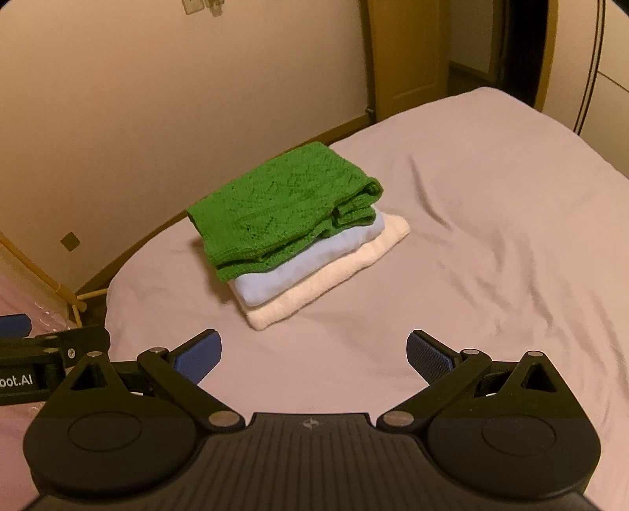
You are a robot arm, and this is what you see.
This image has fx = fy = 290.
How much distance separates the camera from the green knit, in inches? 17.3
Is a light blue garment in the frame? yep
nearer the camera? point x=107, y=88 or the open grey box not visible
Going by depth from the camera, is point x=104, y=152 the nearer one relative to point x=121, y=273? nope
